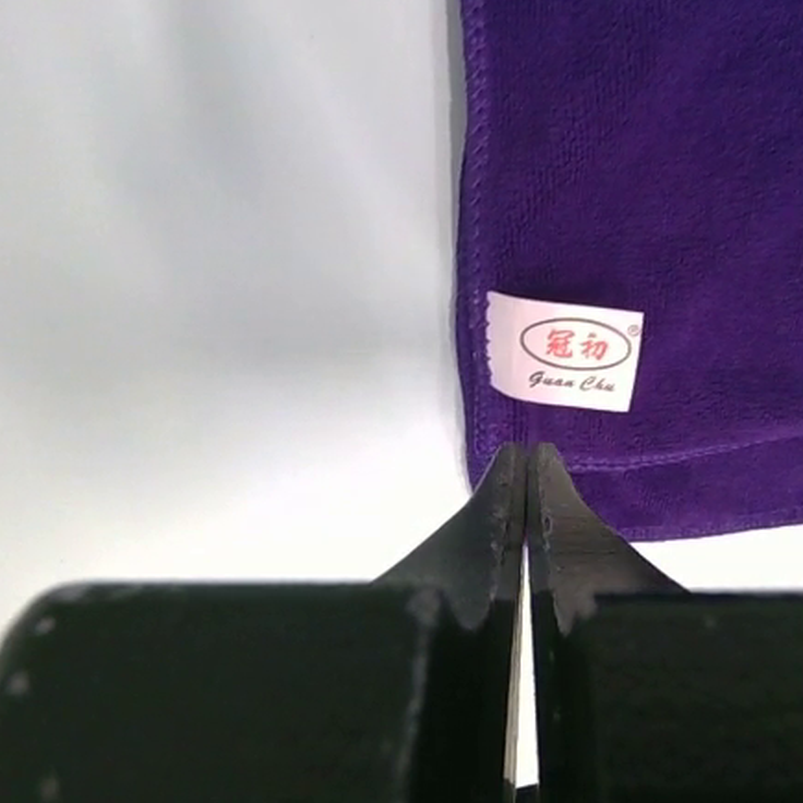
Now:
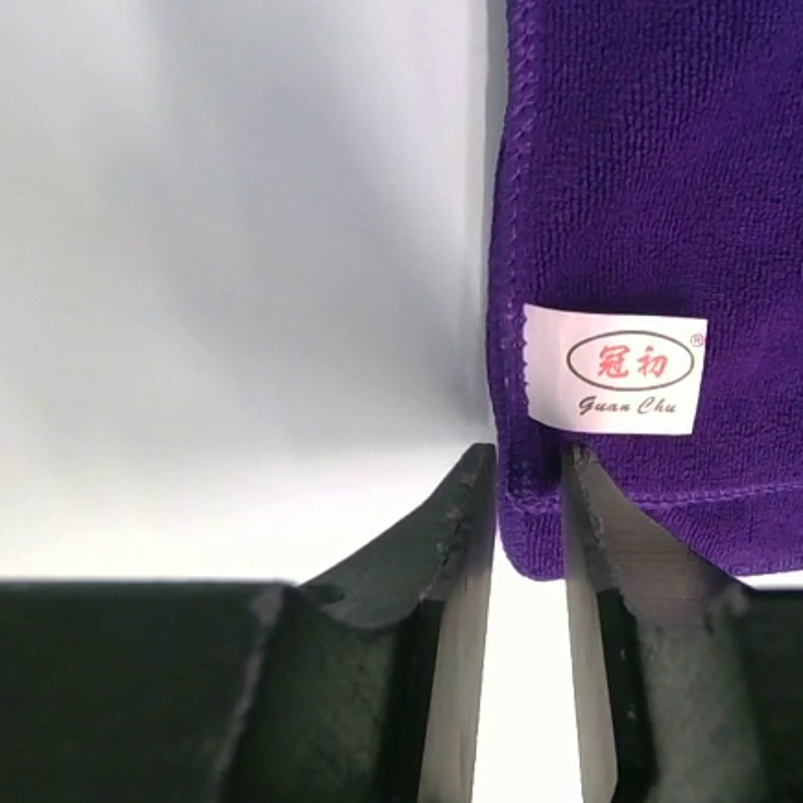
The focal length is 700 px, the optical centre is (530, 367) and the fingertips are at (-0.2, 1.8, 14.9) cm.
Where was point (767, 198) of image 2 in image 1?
[682, 194]
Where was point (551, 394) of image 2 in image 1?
[508, 367]
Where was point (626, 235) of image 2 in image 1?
[570, 230]
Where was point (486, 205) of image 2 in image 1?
[453, 206]
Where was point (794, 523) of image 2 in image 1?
[735, 486]
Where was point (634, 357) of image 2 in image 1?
[578, 341]
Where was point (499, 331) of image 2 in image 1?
[467, 314]
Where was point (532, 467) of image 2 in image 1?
[497, 428]
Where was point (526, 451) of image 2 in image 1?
[491, 414]
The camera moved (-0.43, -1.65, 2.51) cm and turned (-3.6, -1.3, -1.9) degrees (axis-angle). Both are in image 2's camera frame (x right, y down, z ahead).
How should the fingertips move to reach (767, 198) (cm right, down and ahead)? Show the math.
Match in image 1: (682, 194)
Lens distortion: small
Corrected for the turn = (682, 194) rotated by (3.6, 1.3, 1.9) degrees = (708, 151)
Shift in x = 708 - 767 = -59 px
Pixels from centre = 708 - 530 = 178 px
Depth = (focal length * move right - pixels from centre * move ahead) / shift = (700 * (-0.43) - 178 * 2.51) / (-59) = (-301 - 446.78) / (-59) = -747.78 / (-59) = 12.7 cm
Right of the camera = (x - centre x) * depth / focal length = (767 - 530) * 12.7 / 700 = 4.3 cm
Down from the camera = (y - centre y) * depth / focal length = (198 - 367) * 12.7 / 700 = -3.1 cm
From the fingertips = (right, down, depth) - fingertips = (4.3, -3.1, 12.7) - (-0.2, 1.8, 14.9) = (4.5, -4.9, -2.2) cm
Between the fingers? no
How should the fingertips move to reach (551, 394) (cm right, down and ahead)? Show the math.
Match in image 1: (508, 367)
Lens distortion: small
Corrected for the turn = (508, 367) rotated by (3.6, 1.3, 1.9) degrees = (525, 323)
Shift in y = 323 - 394 = -71 px
Pixels from centre = 323 - 367 = -44 px
Depth = (focal length * move down - pixels from centre * move ahead) / shift = (700 * (-1.65) - (-44) * 2.51) / (-71) = (-1155 - (-110.44)) / (-71) = -1044.56 / (-71) = 14.7 cm
Right of the camera = (x - centre x) * depth / focal length = (551 - 530) * 14.7 / 700 = 0.4 cm
Down from the camera = (y - centre y) * depth / focal length = (394 - 367) * 14.7 / 700 = 0.6 cm
From the fingertips = (right, down, depth) - fingertips = (0.4, 0.6, 14.7) - (-0.2, 1.8, 14.9) = (0.6, -1.2, -0.2) cm
Between the fingers? maybe
